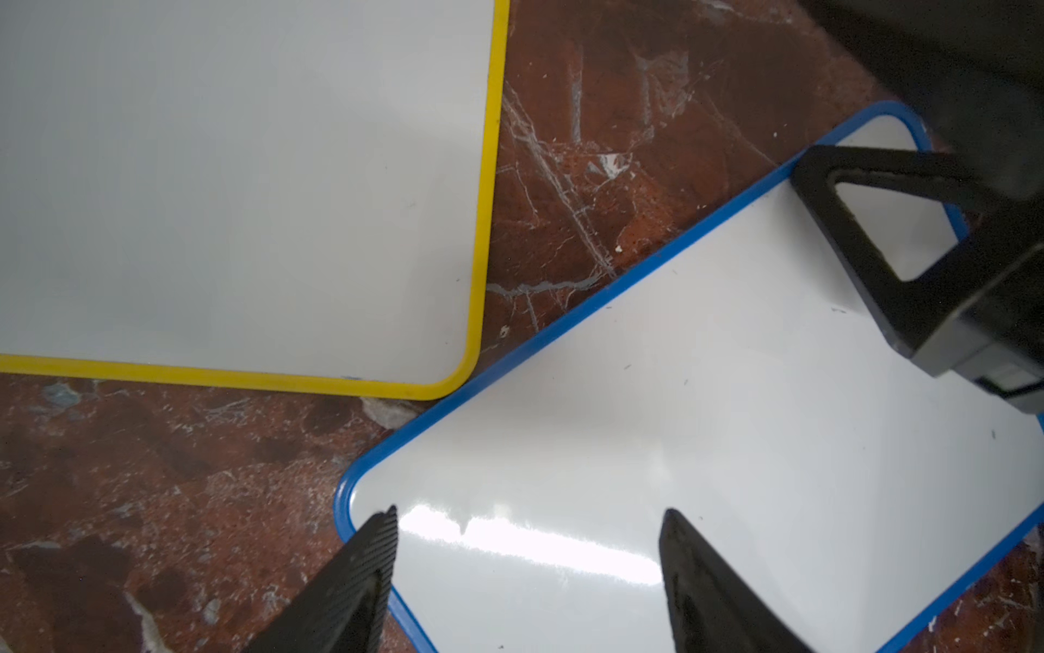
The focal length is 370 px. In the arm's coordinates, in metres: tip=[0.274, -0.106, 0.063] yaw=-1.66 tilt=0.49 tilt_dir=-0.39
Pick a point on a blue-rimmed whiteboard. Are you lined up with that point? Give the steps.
Blue-rimmed whiteboard: at (719, 393)
Going straight down, the gripper lands at: (499, 457)
Offset right in the picture ≈ 0.097 m
Offset up in the picture ≈ 0.022 m
Picture right, in the arm's axes = (cos(yaw), sin(yaw)) = (cos(-1.66), sin(-1.66)) = (-0.089, -0.996)
Picture up, in the arm's axes = (-sin(yaw), cos(yaw)) = (0.996, -0.089)
Move = offset right × picture right + offset up × picture up = 0.097 × (-0.089, -0.996) + 0.022 × (0.996, -0.089) = (0.013, -0.099) m
Target = tip + move = (0.274, -0.106) + (0.013, -0.099) = (0.287, -0.205) m
Distance to move = √(0.013² + (-0.099)²) = 0.100 m
Lined up (within 0.02 m)? 0.100 ≥ 0.02, so no
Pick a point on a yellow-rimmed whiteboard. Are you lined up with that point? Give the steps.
Yellow-rimmed whiteboard: at (248, 155)
Going straight down, the gripper lands at: (499, 457)
Offset right in the picture ≈ -0.090 m
Offset up in the picture ≈ 0.107 m
Picture right, in the arm's axes = (cos(yaw), sin(yaw)) = (cos(-1.66), sin(-1.66)) = (-0.089, -0.996)
Picture up, in the arm's axes = (-sin(yaw), cos(yaw)) = (0.996, -0.089)
Move = offset right × picture right + offset up × picture up = -0.090 × (-0.089, -0.996) + 0.107 × (0.996, -0.089) = (0.115, 0.080) m
Target = tip + move = (0.274, -0.106) + (0.115, 0.080) = (0.389, -0.026) m
Distance to move = √(0.115² + 0.080²) = 0.140 m
Lined up (within 0.02 m)? 0.140 ≥ 0.02, so no
